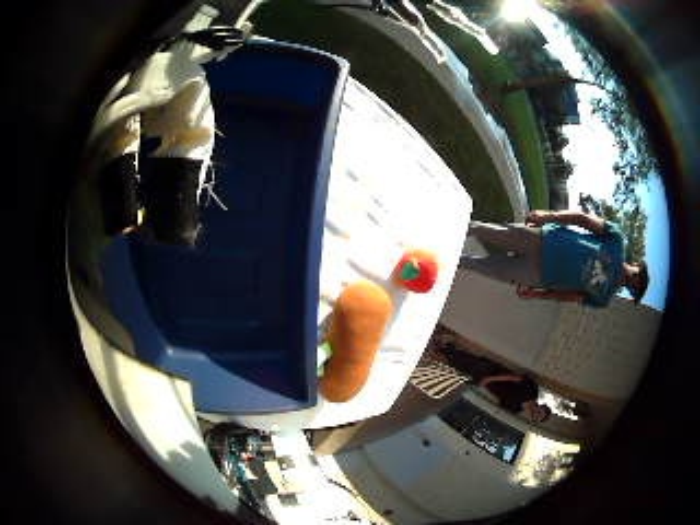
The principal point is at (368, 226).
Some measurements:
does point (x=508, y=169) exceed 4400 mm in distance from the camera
No.

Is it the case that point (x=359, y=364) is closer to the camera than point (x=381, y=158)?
Yes.

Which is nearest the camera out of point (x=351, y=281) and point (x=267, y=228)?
Point (x=267, y=228).

